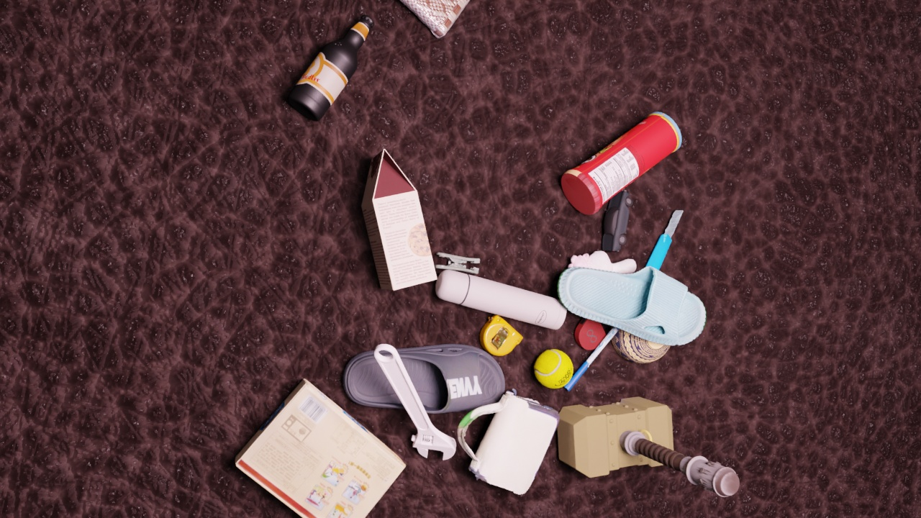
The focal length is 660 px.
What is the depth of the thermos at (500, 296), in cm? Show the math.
Edges: (436, 282), (566, 317)
Physical size parallel to the image plane ≈ 22.3 cm
Size in pixels = √((566 - 436)² + (317 - 282)²) = 135 px
Depth = focal length · physical size / size in pixels = 660 · 22.3 / 135 = 109.0 cm
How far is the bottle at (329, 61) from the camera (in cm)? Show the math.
Edges: (369, 17), (299, 112)
Physical size parallel to the image plane ≈ 18.1 cm
Size in pixels = √((369 - 299)² + (112 - 17)²) = 118 px
Depth = focal length · physical size / size in pixels = 660 · 18.1 / 118 = 101.2 cm
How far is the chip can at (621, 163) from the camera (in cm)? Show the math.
Edges: (567, 201), (678, 126)
Physical size parallel to the image plane ≈ 23.3 cm
Size in pixels = √((678 - 567)² + (201 - 126)²) = 134 px
Depth = focal length · physical size / size in pixels = 660 · 23.3 / 134 = 114.8 cm
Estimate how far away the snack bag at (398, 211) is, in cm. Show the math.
Edges: (382, 148), (414, 286)
Physical size parallel to the image plane ≈ 21.8 cm
Size in pixels = √((414 - 382)² + (286 - 148)²) = 142 px
Depth = focal length · physical size / size in pixels = 660 · 21.8 / 142 = 101.3 cm
